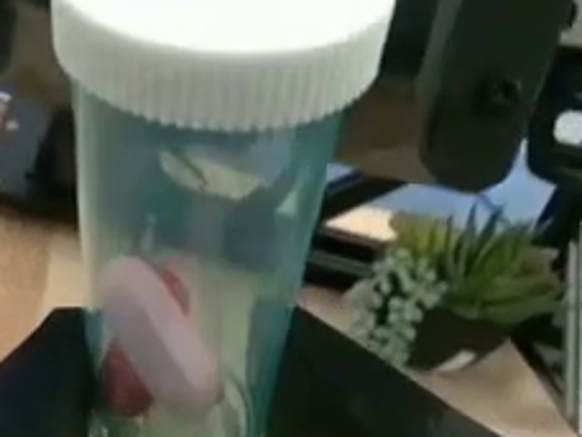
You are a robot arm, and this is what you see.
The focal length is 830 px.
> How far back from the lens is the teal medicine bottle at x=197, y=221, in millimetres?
The camera is 64 mm from the teal medicine bottle at x=197, y=221.
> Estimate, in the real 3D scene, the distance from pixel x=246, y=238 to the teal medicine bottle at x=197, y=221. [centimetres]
~0.5 cm
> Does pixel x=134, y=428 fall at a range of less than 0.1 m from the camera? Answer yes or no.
yes
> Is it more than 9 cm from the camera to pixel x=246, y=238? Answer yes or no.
no
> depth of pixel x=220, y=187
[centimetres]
I'd say 6.2 cm.
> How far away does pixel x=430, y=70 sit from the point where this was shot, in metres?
0.129 m.
